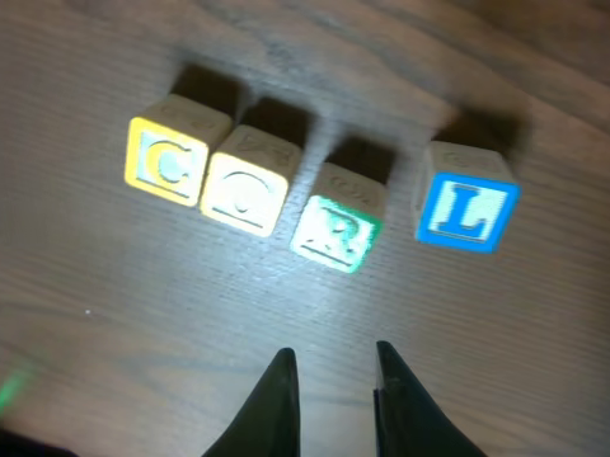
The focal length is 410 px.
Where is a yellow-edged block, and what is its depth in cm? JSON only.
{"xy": [178, 128], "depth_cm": 15.0}
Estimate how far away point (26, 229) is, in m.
0.23
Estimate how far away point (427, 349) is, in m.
0.23
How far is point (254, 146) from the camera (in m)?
0.16
